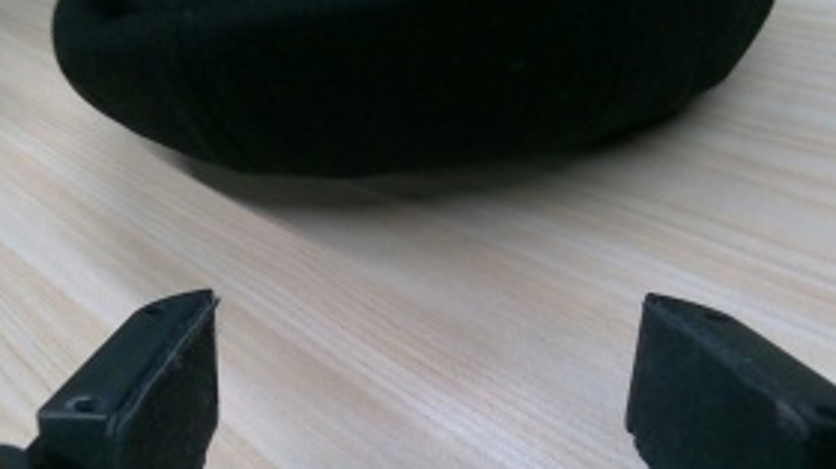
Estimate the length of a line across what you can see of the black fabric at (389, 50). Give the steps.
True size ~ 18.9 cm
Endpoints: (58, 50), (741, 50)
Apparent size = 741 - 58 = 683 px
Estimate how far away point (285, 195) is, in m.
0.213
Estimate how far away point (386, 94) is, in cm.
15.5
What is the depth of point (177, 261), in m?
0.203
